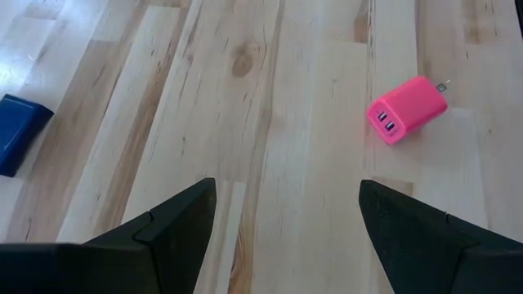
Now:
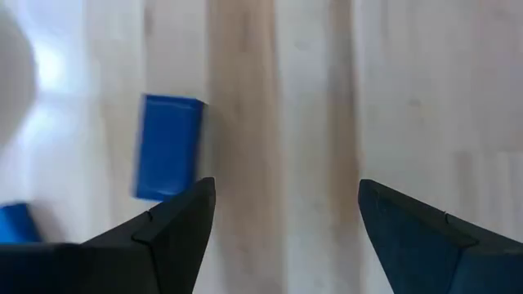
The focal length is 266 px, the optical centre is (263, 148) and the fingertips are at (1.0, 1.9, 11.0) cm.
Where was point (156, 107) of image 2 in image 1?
[8, 102]
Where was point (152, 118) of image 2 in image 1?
[2, 109]
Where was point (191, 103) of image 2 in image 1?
[34, 106]
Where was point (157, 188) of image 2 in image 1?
out of view
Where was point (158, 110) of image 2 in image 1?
[8, 105]
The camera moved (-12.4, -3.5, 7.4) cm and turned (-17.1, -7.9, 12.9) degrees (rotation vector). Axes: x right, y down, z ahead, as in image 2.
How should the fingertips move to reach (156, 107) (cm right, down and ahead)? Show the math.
Same point in image 1: (8, 102)
Lens distortion: small
Without the rotation = (8, 102) rotated by (17.1, 7.9, -12.9) degrees = (46, 79)
Parallax in x = 46 - 156 = -110 px
Pixels from centre = 46 - 263 = -217 px
Depth = (focal length * move right - pixels from centre * move ahead) / parallax = (266 * (-12.4) - (-217) * 7.4) / (-110) = (-3298.4 - (-1605.8)) / (-110) = -1692.6 / (-110) = 15.4 cm
Right of the camera = (x - centre x) * depth / focal length = (156 - 263) * 15.4 / 266 = -6.2 cm
Down from the camera = (y - centre y) * depth / focal length = (107 - 148) * 15.4 / 266 = -2.4 cm
Offset = (right, down, depth) - fingertips = (-6.2, -2.4, 15.4) - (1.0, 1.9, 11.0) = (-7.2, -4.3, 4.4) cm
Between the fingers? no
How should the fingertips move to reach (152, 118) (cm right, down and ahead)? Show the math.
Same point in image 1: (2, 109)
Lens distortion: small
Without the rotation = (2, 109) rotated by (17.1, 7.9, -12.9) degrees = (44, 87)
Parallax in x = 44 - 152 = -108 px
Pixels from centre = 44 - 263 = -219 px
Depth = (focal length * move right - pixels from centre * move ahead) / parallax = (266 * (-12.4) - (-219) * 7.4) / (-108) = (-3298.4 - (-1620.6)) / (-108) = -1677.8 / (-108) = 15.5 cm
Right of the camera = (x - centre x) * depth / focal length = (152 - 263) * 15.5 / 266 = -6.5 cm
Down from the camera = (y - centre y) * depth / focal length = (118 - 148) * 15.5 / 266 = -1.7 cm
Offset = (right, down, depth) - fingertips = (-6.5, -1.7, 15.5) - (1.0, 1.9, 11.0) = (-7.5, -3.6, 4.5) cm
Between the fingers? no
